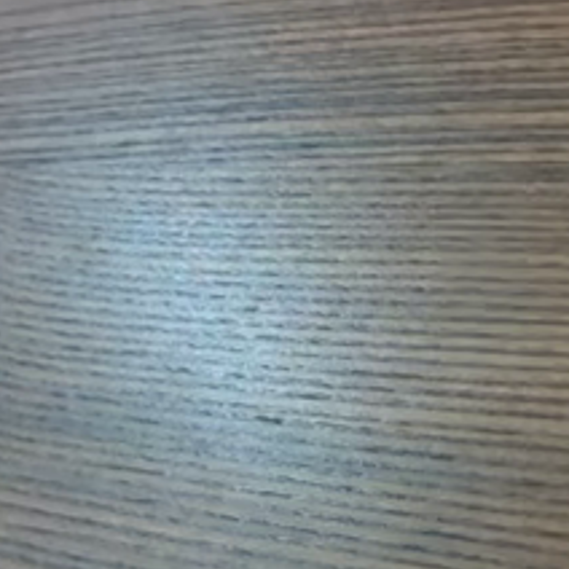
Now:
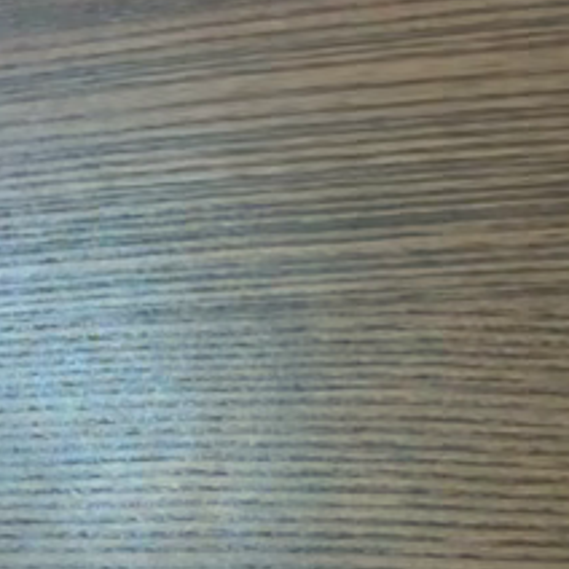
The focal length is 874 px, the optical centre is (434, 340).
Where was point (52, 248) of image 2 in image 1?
[443, 100]
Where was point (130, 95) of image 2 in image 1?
out of view
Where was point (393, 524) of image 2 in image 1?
out of view
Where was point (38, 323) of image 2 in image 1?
[425, 176]
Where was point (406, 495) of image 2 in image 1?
out of view
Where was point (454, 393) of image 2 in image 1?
out of view
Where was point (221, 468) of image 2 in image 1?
out of view
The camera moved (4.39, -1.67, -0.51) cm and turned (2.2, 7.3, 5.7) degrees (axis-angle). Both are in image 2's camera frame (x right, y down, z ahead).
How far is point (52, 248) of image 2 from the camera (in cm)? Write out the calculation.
Same point in image 1: (443, 100)
Lens distortion: small
Corrected for the turn = (443, 100) rotated by (-2.2, -7.3, -5.7) degrees = (310, 140)
Parallax in x = 310 - 52 = 258 px
Pixels from centre = 310 - 434 = -124 px
Depth = (focal length * move right - pixels from centre * move ahead) / parallax = (874 * 4.39 - (-124) * (-0.51)) / 258 = (3836.86 - 63.24) / 258 = 3773.62 / 258 = 14.6 cm
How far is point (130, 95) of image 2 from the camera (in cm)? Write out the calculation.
Same point in image 1: out of view, so can't triangulate
Depth by eye ~ 14.7 cm
